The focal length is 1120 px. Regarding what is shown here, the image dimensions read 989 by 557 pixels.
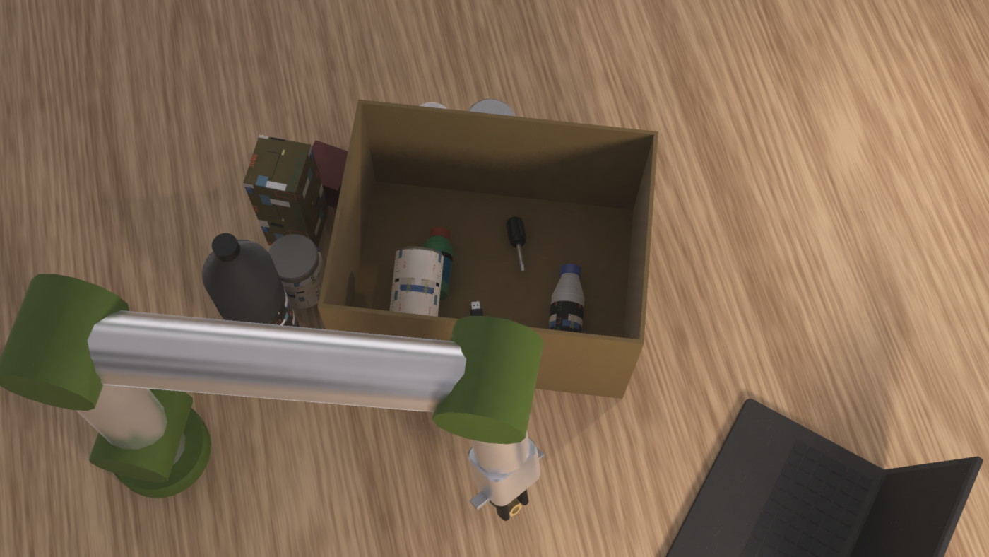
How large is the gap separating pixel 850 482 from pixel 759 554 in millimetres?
164

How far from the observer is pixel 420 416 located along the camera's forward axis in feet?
5.06

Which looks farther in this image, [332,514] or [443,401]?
[332,514]

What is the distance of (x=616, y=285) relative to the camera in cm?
162.1

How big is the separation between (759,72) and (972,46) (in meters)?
0.35

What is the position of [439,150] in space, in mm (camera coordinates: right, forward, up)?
(-77, 1575, 181)

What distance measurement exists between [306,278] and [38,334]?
1.595ft

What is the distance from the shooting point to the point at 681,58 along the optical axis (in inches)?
70.17

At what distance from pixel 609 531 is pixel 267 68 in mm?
886

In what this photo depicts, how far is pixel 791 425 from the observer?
5.022 ft

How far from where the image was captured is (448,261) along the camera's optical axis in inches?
62.63

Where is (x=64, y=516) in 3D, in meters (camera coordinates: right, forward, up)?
(-0.570, 1.482, -0.315)

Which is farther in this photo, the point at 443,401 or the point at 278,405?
the point at 278,405

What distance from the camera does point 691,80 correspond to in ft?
5.79

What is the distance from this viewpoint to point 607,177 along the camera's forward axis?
5.213 ft

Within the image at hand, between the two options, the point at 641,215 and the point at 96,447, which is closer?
the point at 96,447

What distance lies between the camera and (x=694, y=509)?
148.3 cm
